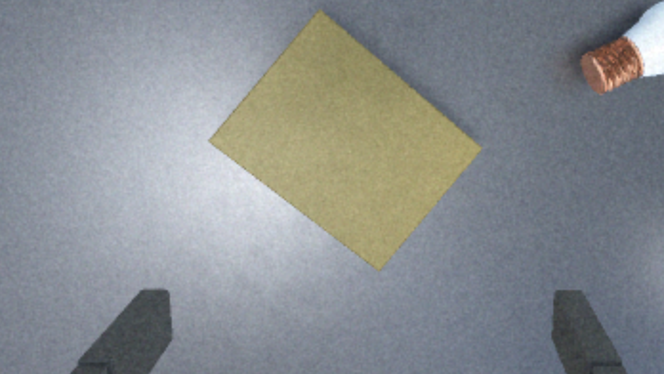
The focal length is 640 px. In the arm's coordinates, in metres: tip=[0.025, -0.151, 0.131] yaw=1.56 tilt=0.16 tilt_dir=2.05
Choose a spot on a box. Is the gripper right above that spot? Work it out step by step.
Box: pixel (346, 142)
Going straight down, the gripper lands at: (335, 153)
Error right in the picture: about 0.006 m
Error up in the picture: about 0.006 m
Picture right, in the arm's axes = (cos(yaw), sin(yaw)) = (cos(1.56), sin(1.56)) = (0.011, 1.000)
Picture up, in the arm's axes = (-sin(yaw), cos(yaw)) = (-1.000, 0.011)
Move = error right * picture right + error up * picture up = 0.006 * (0.011, 1.000) + 0.006 * (-1.000, 0.011) = (-0.006, 0.006) m
New position = tip + move = (0.025, -0.151) + (-0.006, 0.006) = (0.019, -0.145) m
Length of the move = sqrt((-0.006)^2 + 0.006^2) = 0.008 m
Lined up (within 0.02 m)? 0.008 < 0.02, so yes
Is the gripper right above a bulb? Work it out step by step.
Bulb: pixel (653, 46)
Going straight down, the gripper lands at: (335, 153)
Error right in the picture: about 0.174 m
Error up in the picture: about 0.060 m
Picture right, in the arm's axes = (cos(yaw), sin(yaw)) = (cos(1.56), sin(1.56)) = (0.011, 1.000)
Picture up, in the arm's axes = (-sin(yaw), cos(yaw)) = (-1.000, 0.011)
Move = error right * picture right + error up * picture up = 0.174 * (0.011, 1.000) + 0.060 * (-1.000, 0.011) = (-0.058, 0.175) m
New position = tip + move = (0.025, -0.151) + (-0.058, 0.175) = (-0.033, 0.024) m
Length of the move = sqrt((-0.058)^2 + 0.175^2) = 0.184 m
Lined up (within 0.02 m)? 0.184 >= 0.02, so no
